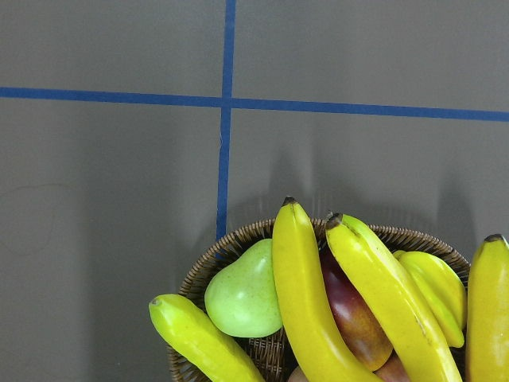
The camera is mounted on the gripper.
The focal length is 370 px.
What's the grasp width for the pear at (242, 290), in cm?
6

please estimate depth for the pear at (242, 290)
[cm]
31

